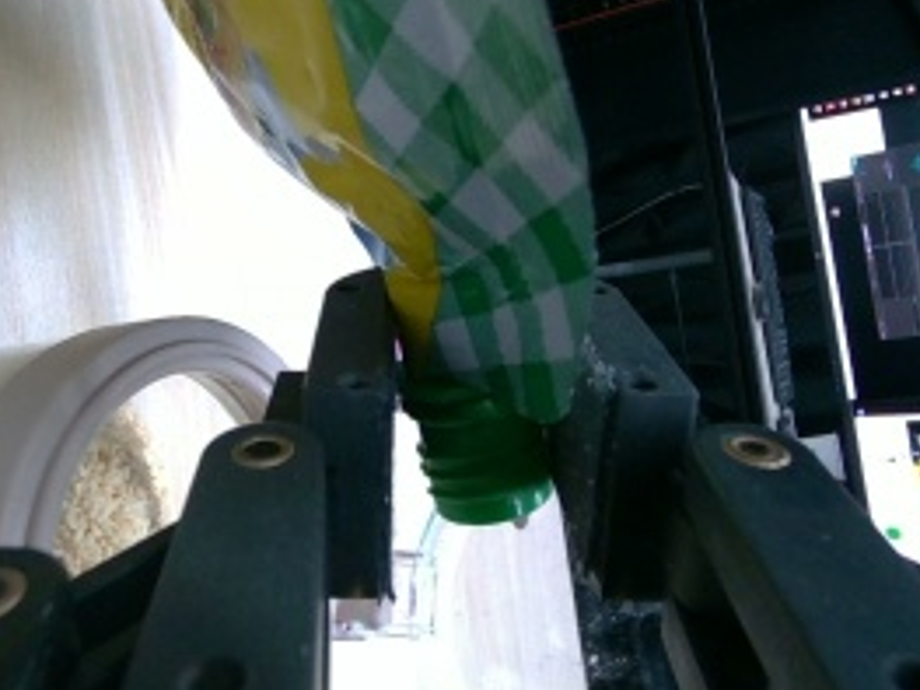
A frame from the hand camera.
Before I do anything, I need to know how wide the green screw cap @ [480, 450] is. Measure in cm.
approximately 1.4 centimetres
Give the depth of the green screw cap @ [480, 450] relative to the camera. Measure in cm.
approximately 9.0 centimetres
